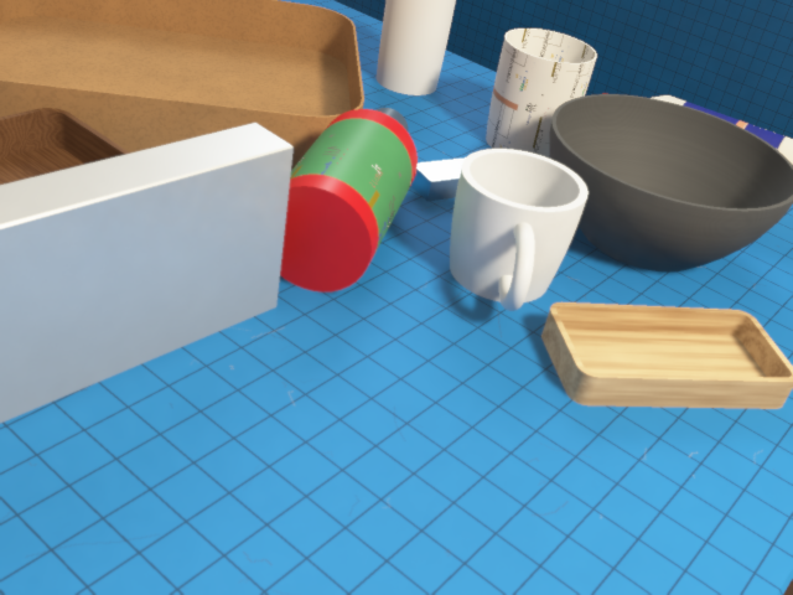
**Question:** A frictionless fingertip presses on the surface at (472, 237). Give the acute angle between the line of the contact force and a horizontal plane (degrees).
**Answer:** 5

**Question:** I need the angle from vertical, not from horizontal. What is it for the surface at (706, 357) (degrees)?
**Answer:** 90

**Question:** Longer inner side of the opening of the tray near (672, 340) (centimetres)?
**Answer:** 12.0

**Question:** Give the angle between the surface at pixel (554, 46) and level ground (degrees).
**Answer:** 90

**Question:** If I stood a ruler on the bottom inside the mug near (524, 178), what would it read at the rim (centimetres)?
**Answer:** 6.2

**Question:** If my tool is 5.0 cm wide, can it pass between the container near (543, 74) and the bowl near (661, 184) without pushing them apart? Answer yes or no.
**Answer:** no

